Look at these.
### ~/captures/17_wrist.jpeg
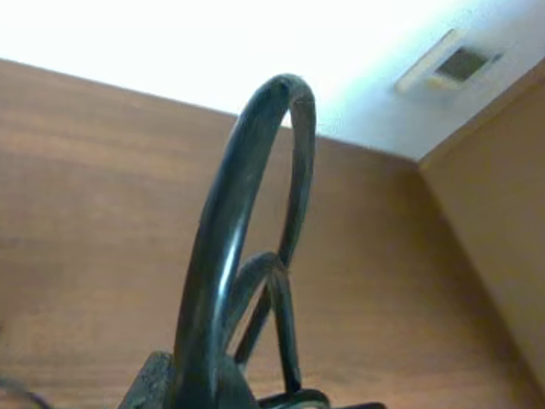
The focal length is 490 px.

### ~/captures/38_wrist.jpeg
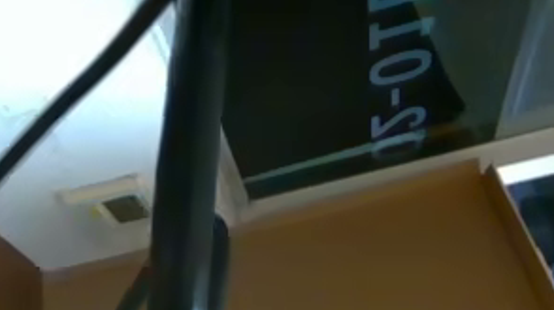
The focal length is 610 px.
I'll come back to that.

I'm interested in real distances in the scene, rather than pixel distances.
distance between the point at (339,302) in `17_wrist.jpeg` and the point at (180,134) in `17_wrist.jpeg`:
31.7 cm
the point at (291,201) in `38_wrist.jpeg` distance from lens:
110.3 cm
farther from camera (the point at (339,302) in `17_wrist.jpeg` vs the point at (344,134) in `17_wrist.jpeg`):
the point at (344,134) in `17_wrist.jpeg`
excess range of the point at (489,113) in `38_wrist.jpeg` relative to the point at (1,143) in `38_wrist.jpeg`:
31.5 cm
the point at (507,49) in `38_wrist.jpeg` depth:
95.4 cm
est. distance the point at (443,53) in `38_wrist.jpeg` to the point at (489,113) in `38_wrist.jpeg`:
20.5 cm
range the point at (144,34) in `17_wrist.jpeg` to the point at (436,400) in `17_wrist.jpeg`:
61.1 cm
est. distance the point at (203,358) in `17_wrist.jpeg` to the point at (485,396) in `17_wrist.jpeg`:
78.6 cm
